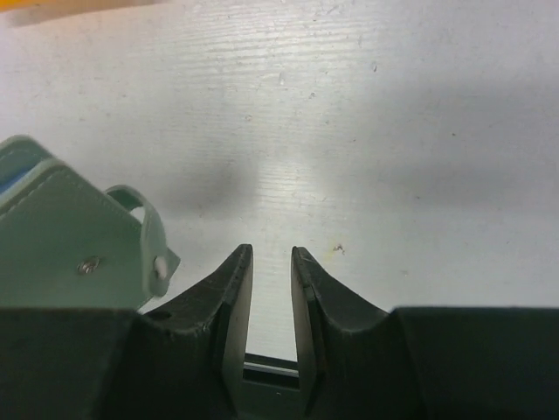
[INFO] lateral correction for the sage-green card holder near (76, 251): left
